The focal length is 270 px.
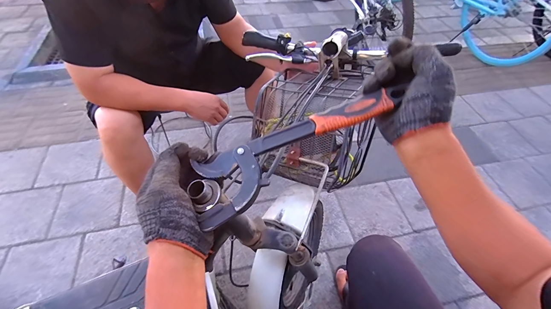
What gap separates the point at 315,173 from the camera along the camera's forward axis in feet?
2.06

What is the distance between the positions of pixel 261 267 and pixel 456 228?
0.39 m

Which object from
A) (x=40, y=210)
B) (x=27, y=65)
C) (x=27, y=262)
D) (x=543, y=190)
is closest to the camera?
(x=27, y=262)

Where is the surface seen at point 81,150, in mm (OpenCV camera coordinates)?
(-928, -21, 1278)

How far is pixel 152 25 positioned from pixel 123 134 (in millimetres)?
306

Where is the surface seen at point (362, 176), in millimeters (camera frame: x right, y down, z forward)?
(395, 100, 1216)

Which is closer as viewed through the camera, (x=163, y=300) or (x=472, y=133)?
(x=163, y=300)

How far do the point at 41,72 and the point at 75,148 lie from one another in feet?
2.47

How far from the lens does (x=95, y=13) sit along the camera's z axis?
63.1 cm

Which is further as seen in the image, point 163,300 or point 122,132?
point 122,132

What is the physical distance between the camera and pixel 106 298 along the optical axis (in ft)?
1.96

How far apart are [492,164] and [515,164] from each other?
10.9 cm

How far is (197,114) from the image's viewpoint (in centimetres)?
75.6

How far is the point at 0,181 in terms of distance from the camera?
1.13m

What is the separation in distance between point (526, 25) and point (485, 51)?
1.375 feet

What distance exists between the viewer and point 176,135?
132.8cm

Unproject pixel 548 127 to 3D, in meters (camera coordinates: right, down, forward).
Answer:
(1.441, -0.143, 1.413)

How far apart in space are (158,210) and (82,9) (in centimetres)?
58.7

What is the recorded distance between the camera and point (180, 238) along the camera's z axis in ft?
0.99

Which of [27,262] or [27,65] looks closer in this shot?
[27,262]

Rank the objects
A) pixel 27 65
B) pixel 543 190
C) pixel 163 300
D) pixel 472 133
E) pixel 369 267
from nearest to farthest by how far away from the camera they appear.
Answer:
pixel 163 300
pixel 369 267
pixel 543 190
pixel 472 133
pixel 27 65

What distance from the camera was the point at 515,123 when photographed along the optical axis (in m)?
1.45

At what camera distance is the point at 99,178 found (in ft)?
3.86
